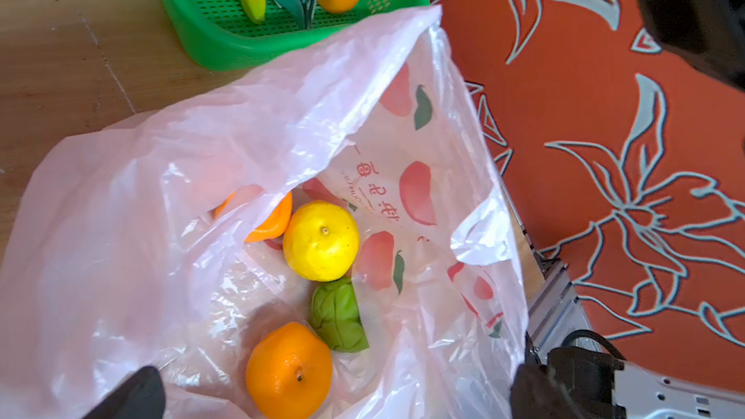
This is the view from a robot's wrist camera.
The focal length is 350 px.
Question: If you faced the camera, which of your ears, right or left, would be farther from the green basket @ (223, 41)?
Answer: left

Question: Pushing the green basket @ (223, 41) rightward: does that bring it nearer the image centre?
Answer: yes

